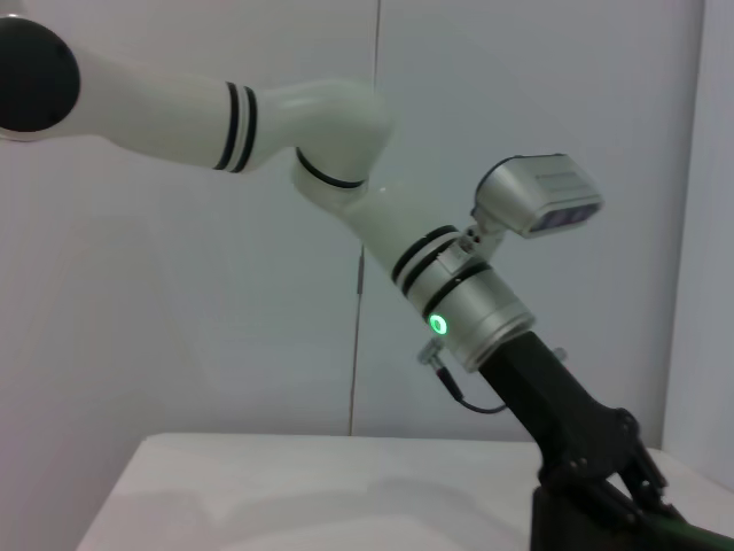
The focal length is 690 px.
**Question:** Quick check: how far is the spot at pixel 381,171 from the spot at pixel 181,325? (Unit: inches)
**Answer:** 10.5 inches

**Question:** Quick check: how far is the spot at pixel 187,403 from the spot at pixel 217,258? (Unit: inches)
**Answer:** 6.2 inches

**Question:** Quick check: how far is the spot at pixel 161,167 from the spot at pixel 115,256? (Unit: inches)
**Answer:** 4.0 inches

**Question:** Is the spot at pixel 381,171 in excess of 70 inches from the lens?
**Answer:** no

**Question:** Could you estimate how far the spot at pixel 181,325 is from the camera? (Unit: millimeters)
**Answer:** 731 millimeters

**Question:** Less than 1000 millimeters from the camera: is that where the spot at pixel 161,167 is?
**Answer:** yes

